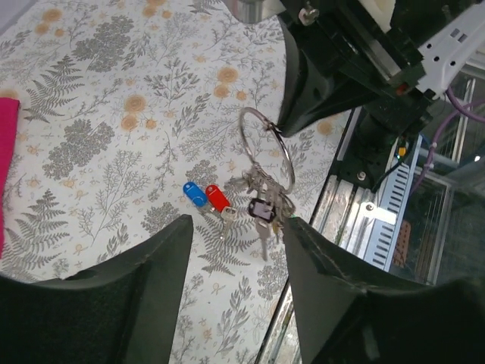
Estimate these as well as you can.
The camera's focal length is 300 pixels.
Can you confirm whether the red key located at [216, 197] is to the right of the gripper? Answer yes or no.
no
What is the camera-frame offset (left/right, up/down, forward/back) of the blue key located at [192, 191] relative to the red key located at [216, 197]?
left by 0.038 metres, then up by 0.009 metres, then forward by 0.007 metres
